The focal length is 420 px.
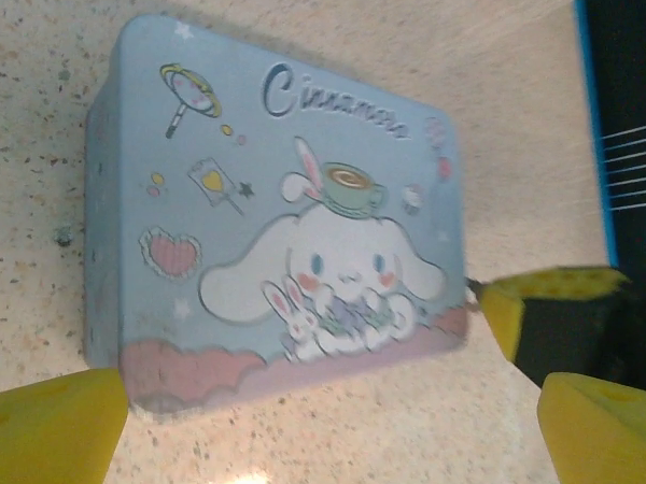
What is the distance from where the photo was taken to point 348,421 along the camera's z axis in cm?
26.0

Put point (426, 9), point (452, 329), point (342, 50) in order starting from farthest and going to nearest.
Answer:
point (426, 9)
point (342, 50)
point (452, 329)

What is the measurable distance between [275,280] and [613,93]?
70.1 cm

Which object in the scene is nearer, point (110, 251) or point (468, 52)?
point (110, 251)

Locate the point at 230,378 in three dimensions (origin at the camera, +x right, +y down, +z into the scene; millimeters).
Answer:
(-30, 44, 136)

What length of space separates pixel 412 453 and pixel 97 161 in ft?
0.883

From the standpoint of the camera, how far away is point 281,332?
151mm

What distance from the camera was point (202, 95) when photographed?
0.141 meters

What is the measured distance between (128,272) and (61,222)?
0.079 m

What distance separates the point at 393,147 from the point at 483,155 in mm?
235

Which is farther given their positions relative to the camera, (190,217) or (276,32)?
(276,32)

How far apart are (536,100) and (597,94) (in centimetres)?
24.3

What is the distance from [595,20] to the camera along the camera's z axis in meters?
0.642

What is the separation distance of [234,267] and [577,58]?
656mm

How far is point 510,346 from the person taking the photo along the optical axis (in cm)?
20.3

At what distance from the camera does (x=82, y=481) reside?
0.080 metres

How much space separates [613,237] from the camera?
2.037ft

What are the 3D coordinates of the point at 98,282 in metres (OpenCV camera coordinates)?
(-0.080, 0.014, 0.148)

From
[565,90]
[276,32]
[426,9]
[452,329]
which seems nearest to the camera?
[452,329]

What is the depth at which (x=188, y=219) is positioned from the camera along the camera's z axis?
0.134m

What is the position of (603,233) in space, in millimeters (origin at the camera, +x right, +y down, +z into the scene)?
(391, -11, 577)

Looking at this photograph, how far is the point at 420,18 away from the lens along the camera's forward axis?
35.6 cm
